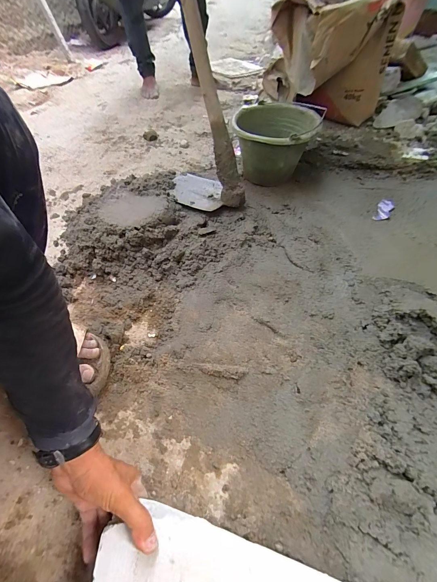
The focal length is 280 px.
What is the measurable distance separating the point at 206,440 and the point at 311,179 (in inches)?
33.55

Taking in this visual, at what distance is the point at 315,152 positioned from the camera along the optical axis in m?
0.978

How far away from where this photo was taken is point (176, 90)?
1.522m

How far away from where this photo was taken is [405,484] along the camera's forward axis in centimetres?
42.0

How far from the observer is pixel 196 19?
0.604 meters

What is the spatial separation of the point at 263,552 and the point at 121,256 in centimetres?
59.3

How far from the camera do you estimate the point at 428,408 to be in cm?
50.4

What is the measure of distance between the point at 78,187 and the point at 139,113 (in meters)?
0.608

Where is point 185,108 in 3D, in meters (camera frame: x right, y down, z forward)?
(-0.168, -0.893, 1.357)

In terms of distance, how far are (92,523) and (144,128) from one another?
1.285 meters

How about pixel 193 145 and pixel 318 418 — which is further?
pixel 193 145

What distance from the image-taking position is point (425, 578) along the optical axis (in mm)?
358

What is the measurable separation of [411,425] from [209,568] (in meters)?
0.371

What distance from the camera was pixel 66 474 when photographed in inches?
12.58

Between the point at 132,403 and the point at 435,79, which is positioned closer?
the point at 132,403

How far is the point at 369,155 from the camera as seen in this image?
0.947 metres

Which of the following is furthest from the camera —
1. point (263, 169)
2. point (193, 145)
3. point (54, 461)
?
point (193, 145)

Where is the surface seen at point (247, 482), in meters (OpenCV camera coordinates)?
(0.040, 0.286, 0.422)

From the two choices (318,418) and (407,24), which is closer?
(318,418)

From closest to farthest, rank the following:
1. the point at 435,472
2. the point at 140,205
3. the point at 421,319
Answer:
the point at 435,472
the point at 421,319
the point at 140,205

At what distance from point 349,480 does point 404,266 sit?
0.474 m

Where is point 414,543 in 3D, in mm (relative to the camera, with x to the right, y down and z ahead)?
(249, 326, 379)

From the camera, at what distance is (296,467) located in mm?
426
